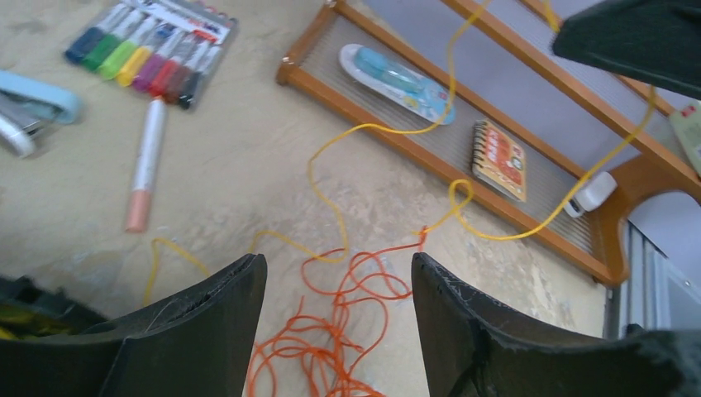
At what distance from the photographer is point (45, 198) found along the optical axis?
0.237 m

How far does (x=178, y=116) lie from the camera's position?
312 mm

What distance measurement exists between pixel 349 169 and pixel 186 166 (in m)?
0.155

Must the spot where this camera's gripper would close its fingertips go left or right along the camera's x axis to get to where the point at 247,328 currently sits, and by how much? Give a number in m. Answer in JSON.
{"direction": "left", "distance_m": 0.030}

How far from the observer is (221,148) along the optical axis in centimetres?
31.5

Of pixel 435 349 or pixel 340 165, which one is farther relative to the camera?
pixel 340 165

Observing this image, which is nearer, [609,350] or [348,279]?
[609,350]

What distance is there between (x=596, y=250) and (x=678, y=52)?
1.438 ft

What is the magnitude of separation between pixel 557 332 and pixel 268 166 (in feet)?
0.957

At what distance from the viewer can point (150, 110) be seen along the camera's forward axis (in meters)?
0.293

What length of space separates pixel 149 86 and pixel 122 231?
0.130 metres

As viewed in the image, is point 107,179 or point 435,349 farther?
point 107,179

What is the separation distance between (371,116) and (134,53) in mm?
230

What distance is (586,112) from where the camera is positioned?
510 millimetres

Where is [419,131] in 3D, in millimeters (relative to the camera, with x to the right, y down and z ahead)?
(78, -86, 433)

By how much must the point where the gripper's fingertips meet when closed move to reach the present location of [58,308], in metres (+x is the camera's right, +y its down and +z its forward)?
(-0.122, 0.021, 0.005)

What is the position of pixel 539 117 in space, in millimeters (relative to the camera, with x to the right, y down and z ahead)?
(275, -127, 529)

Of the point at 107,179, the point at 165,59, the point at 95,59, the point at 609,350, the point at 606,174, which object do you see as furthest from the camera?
the point at 606,174

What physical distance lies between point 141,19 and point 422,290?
36.3 cm

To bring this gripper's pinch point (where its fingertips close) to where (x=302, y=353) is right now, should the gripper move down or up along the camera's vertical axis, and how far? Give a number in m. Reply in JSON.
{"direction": "down", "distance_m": 0.089}

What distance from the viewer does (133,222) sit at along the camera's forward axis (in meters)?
0.248

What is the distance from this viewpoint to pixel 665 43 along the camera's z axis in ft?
0.410

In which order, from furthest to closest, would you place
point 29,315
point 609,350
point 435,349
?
point 29,315 → point 435,349 → point 609,350

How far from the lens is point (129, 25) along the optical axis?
32.0 centimetres

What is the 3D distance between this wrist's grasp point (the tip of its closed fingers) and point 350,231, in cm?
18.9

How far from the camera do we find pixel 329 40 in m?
0.444

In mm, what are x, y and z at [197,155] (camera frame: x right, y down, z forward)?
(-135, -39, 302)
